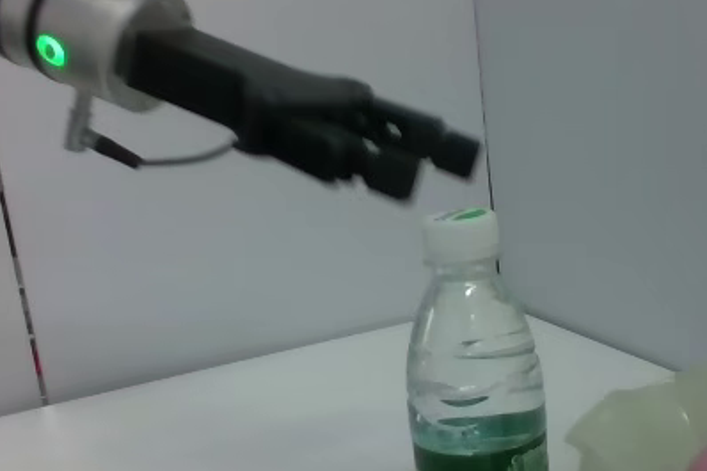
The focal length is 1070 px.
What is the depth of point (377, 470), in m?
0.66
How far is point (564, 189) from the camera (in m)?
0.86
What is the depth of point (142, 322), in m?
0.87
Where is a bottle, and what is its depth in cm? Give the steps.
Position in the image: (480, 429)
Endpoints: (410, 421), (544, 411)
Apparent size = sqrt((544 - 410)**2 + (421 - 411)**2) = 134 px
True size ~ 5.8 cm
Depth = focal length * true size / apparent size = 1070 * 5.8 / 134 = 46.3 cm
